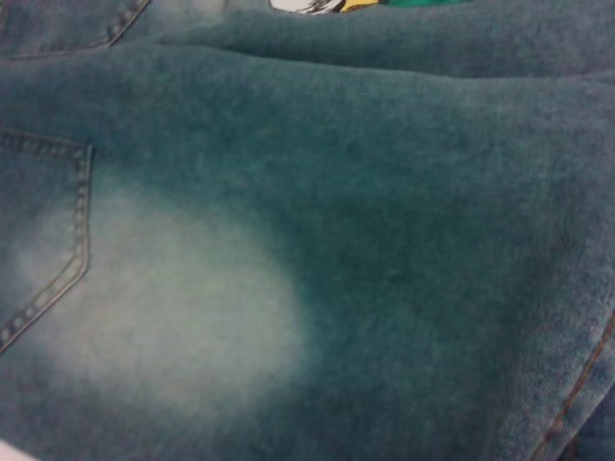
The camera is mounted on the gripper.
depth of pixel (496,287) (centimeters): 22
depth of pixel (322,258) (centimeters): 24
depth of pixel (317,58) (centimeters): 27
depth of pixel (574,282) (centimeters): 20
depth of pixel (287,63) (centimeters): 25
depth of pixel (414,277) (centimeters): 23
